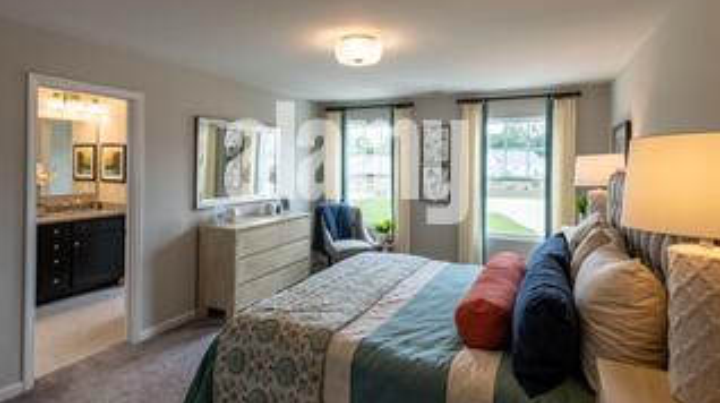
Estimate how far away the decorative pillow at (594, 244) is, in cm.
220.5
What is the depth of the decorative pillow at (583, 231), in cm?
264.8
